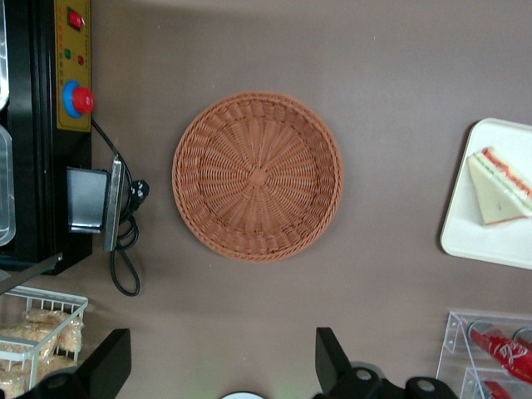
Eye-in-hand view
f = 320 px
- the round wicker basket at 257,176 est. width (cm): 28.9
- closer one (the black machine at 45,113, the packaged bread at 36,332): black machine
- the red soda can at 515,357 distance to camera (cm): 55.9
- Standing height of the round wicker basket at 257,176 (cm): 5.4
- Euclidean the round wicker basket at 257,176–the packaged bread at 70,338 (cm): 45.4
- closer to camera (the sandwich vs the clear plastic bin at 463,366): sandwich
